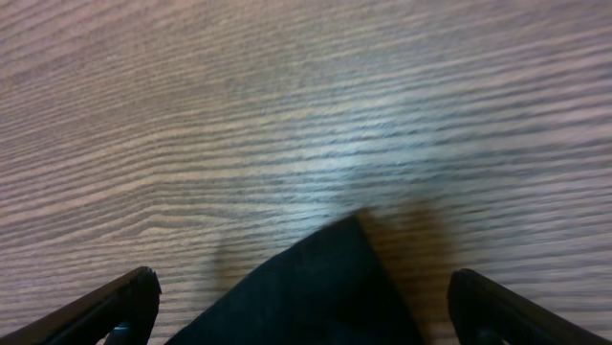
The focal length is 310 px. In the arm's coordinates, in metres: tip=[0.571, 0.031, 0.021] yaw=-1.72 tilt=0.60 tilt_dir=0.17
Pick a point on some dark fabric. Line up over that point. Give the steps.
Dark fabric: at (317, 297)
Where the gripper would land: (317, 271)
Gap right in the image ~ 0.000 m
Gap up in the image ~ -0.010 m
Image right, in the arm's axes = (cos(yaw), sin(yaw)) = (cos(-1.72), sin(-1.72)) = (-0.149, -0.989)
Image up, in the arm's axes = (-sin(yaw), cos(yaw)) = (0.989, -0.149)
Move = gap right * image right + gap up * image up = 0.000 * (-0.149, -0.989) + (-0.010) * (0.989, -0.149) = (-0.010, 0.001) m
Target = tip + move = (0.571, 0.031) + (-0.010, 0.001) = (0.561, 0.032) m
Distance to move = sqrt((-0.010)**2 + 0.001**2) = 0.010 m
Already lined up (within 0.02 m)? 0.010 < 0.02, so yes
